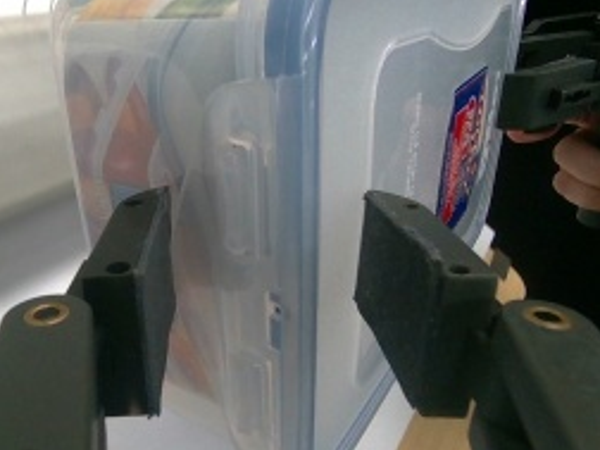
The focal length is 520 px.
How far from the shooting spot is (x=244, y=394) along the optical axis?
142 mm

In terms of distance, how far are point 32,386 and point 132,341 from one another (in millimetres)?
23

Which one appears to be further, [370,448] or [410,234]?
[370,448]

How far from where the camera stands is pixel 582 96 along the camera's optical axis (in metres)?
0.221

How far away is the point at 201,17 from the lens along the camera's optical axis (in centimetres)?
10.8

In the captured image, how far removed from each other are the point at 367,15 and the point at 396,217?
48 mm

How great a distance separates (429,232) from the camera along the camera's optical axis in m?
0.097

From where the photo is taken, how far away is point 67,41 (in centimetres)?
14.1

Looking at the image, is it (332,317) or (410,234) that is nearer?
(410,234)

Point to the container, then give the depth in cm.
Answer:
(301, 198), 10.5 cm

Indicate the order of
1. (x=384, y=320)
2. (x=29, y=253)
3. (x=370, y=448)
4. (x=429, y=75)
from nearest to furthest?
1. (x=384, y=320)
2. (x=429, y=75)
3. (x=29, y=253)
4. (x=370, y=448)

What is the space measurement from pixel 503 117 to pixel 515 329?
6.94 inches

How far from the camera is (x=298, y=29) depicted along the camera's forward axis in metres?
0.096

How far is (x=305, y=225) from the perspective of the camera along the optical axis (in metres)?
0.108

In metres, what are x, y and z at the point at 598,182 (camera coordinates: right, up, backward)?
(0.155, 0.022, -0.292)

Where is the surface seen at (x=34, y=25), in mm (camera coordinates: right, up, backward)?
(-198, 150, -368)

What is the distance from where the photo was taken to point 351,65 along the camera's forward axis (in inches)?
4.54

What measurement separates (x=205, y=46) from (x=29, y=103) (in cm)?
26.0
